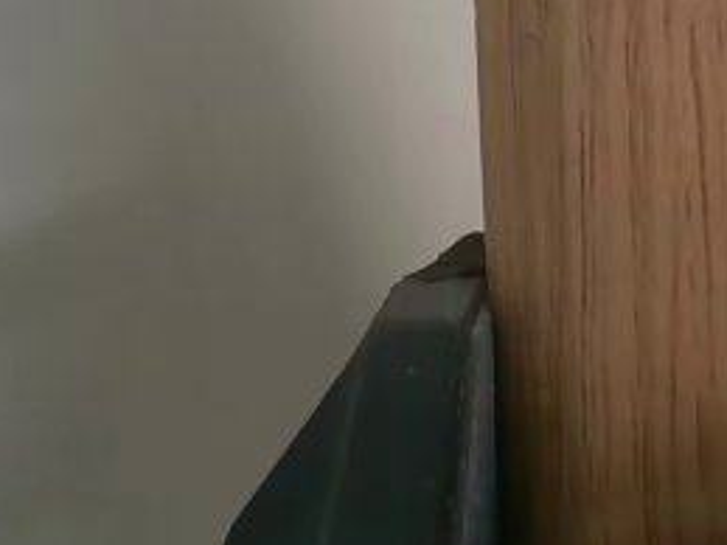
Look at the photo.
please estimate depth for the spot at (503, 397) 82 mm
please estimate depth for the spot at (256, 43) 240 mm
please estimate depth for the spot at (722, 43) 77 mm
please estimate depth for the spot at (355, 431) 71 mm
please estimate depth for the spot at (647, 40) 77 mm
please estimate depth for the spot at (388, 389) 75 mm
